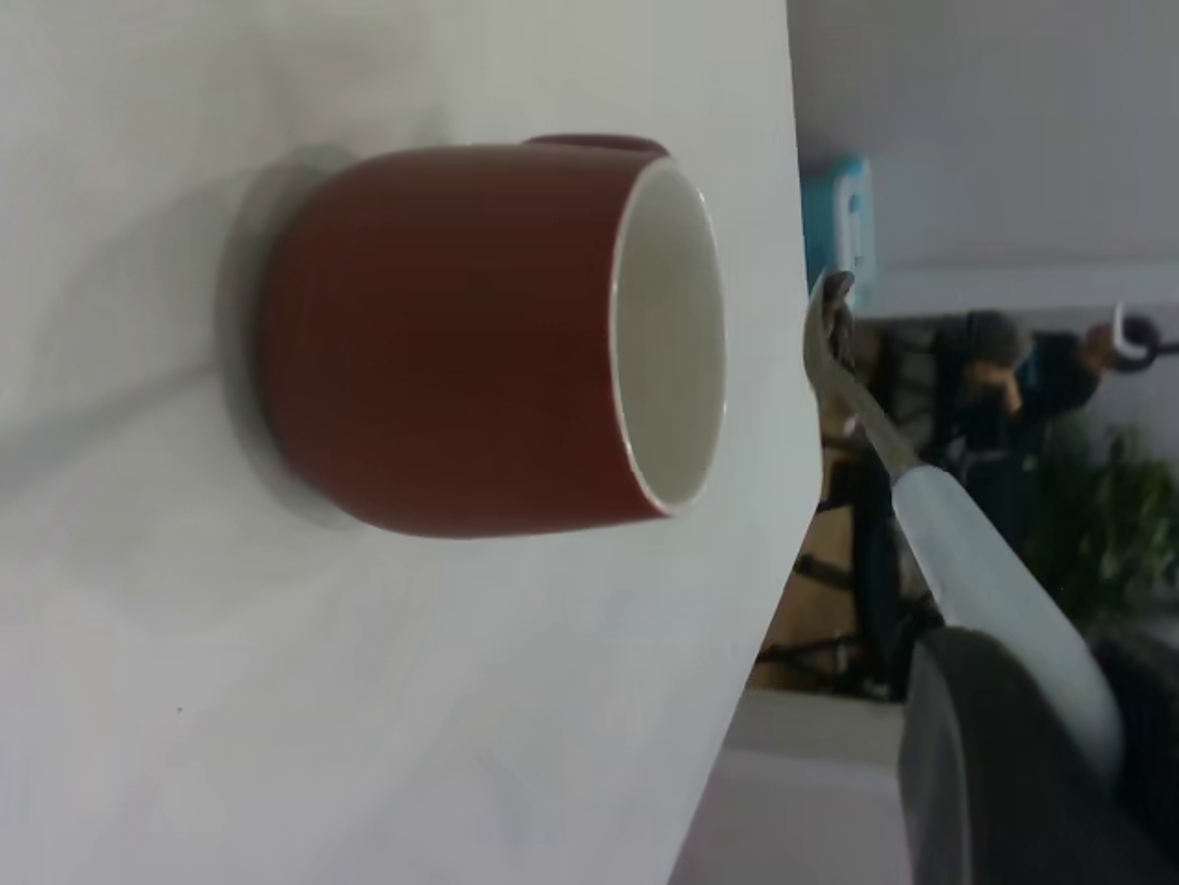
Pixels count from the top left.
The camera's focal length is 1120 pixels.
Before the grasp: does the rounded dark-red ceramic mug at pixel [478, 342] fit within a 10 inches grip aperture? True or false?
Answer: true
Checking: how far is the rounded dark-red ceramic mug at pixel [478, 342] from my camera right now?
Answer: 22.2 centimetres or so.
